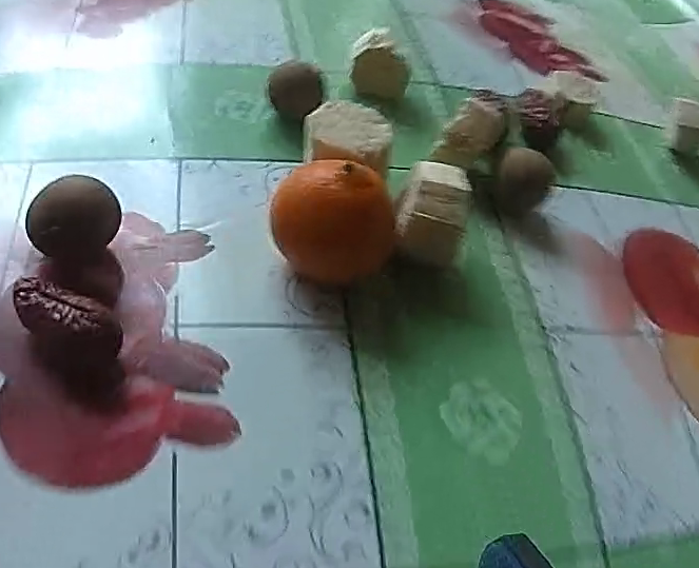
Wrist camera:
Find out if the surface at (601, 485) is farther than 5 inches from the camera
yes
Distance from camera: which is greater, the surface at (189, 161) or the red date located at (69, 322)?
the surface at (189, 161)
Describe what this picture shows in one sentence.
A bright orange citrus fruit, smooth brown balls, wrinkled dark red pieces and pale cream-colored chunks are scattered on a green and white tablecloth with a red floral print.
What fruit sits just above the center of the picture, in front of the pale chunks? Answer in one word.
Orange
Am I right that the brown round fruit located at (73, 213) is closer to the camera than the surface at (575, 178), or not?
yes
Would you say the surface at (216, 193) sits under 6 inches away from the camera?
no
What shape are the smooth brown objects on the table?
Round, like balls
